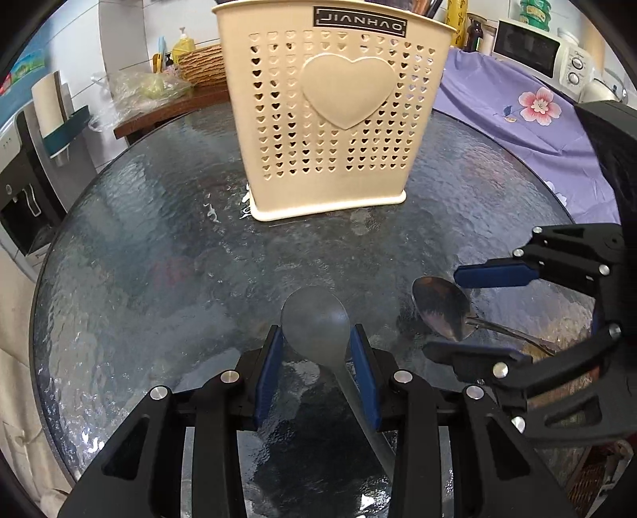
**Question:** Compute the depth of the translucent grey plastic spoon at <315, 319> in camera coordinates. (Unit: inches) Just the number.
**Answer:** 5.4

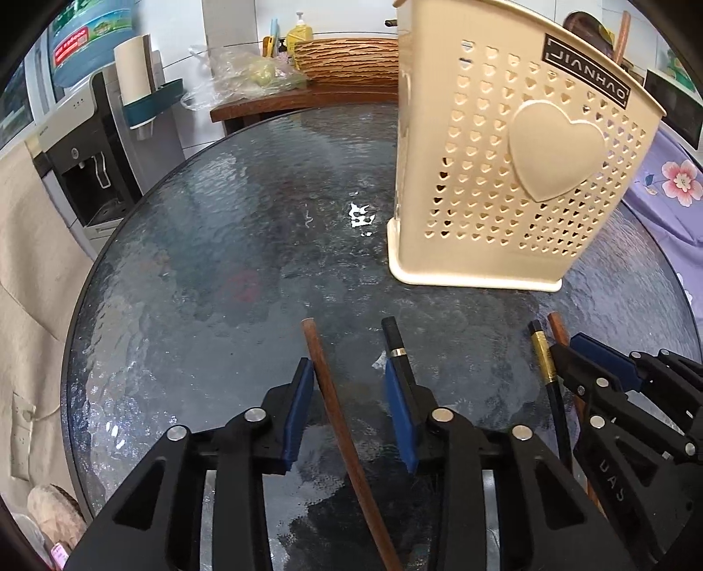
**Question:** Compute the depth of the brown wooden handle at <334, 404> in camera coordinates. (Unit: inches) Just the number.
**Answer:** 4.7

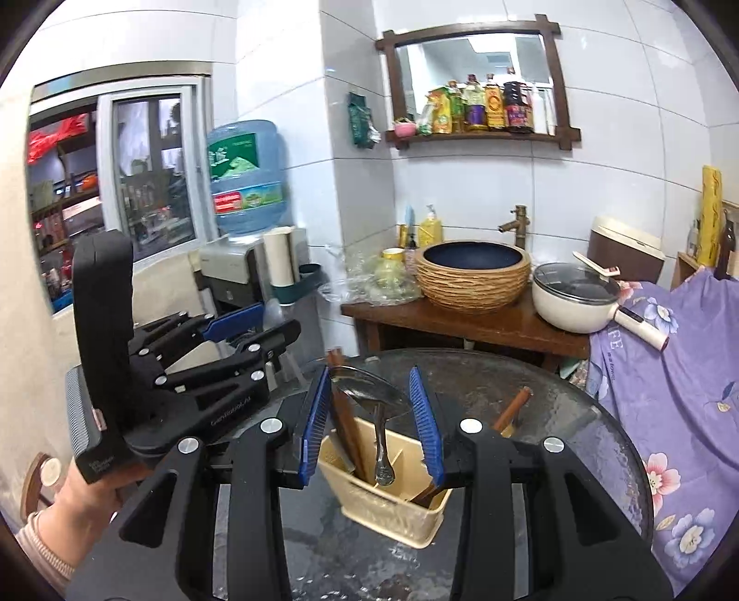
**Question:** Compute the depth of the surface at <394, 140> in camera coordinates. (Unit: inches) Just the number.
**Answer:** 40.4

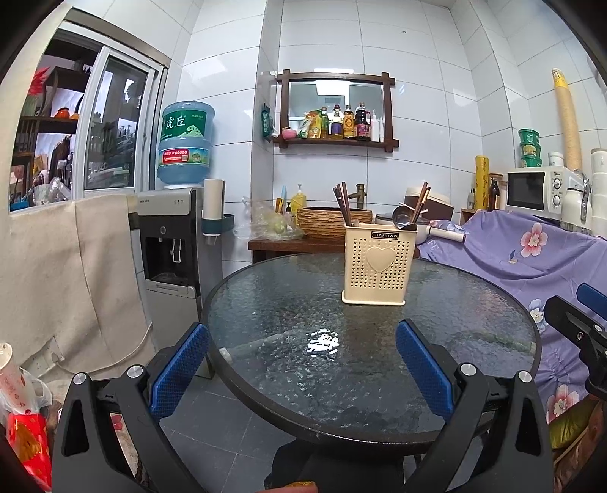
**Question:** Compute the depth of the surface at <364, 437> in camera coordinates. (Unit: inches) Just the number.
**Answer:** 6.4

